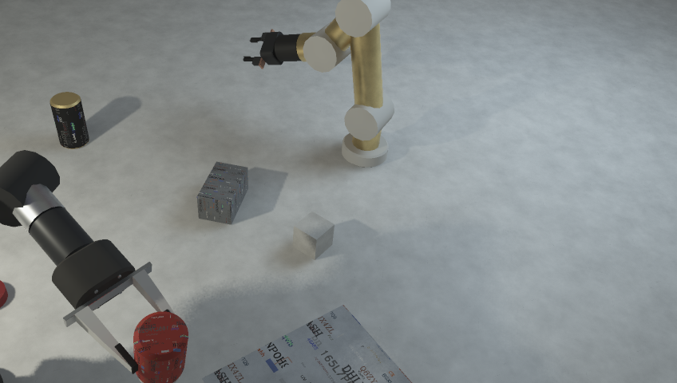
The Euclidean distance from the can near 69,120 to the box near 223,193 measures 0.4 m.
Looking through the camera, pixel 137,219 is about 1.3 m away.
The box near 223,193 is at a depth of 1.3 m.
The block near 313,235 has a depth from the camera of 1.3 m.
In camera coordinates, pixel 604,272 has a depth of 1.3 m.
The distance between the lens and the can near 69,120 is 1.4 m.
